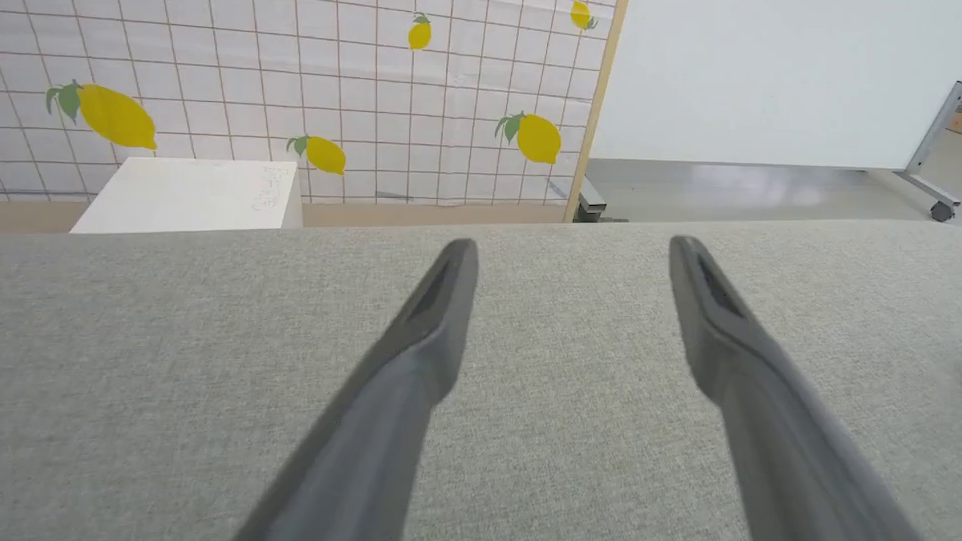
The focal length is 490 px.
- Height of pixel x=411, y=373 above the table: 11 cm
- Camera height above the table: 17 cm
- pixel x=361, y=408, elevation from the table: 11 cm
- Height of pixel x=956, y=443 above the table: 0 cm
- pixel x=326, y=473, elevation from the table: 11 cm
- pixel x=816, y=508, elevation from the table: 12 cm
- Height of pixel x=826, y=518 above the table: 12 cm
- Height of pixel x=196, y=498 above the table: 0 cm
